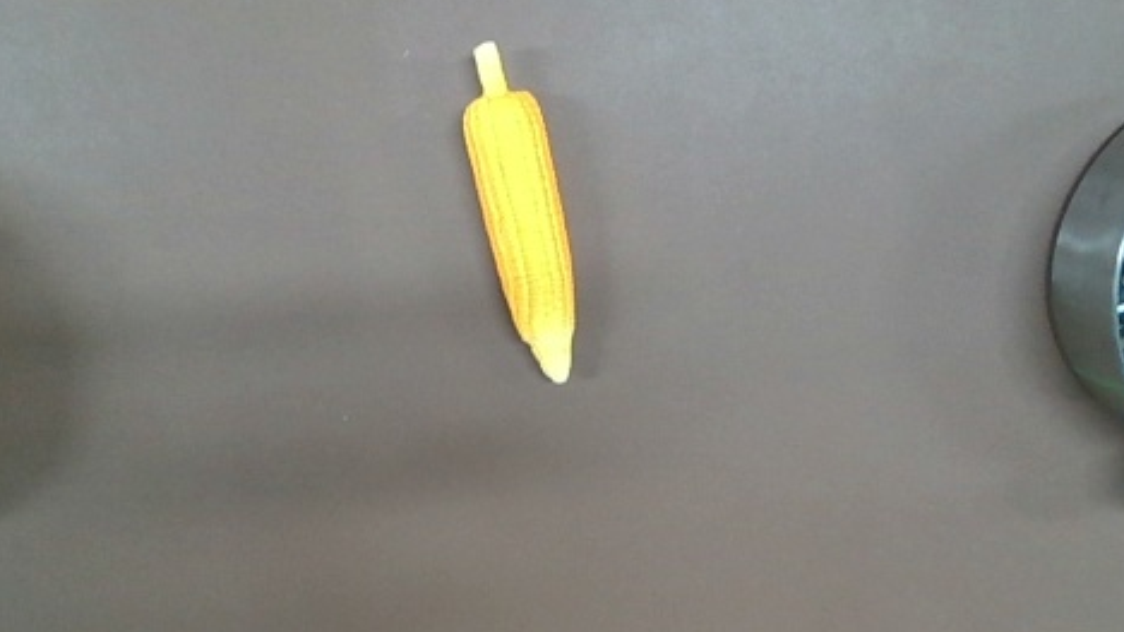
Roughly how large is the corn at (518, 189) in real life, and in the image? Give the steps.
Actual size ≈ 20.9 cm
Endpoints: (484, 44), (563, 381)
Apparent size = √((563 − 484)² + (381 − 44)²) = 346 px
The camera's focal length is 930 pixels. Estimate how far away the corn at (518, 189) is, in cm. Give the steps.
Depth = focal length × actual size ÷ apparent size = 930 × 20.9 ÷ 346 = 56.2 cm
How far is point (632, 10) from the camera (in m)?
0.556
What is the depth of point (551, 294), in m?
0.564
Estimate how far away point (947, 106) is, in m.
0.558
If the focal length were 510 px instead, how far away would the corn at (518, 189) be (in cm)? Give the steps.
Depth = focal length × actual size ÷ apparent size = 510 × 20.9 ÷ 346 = 30.8 cm
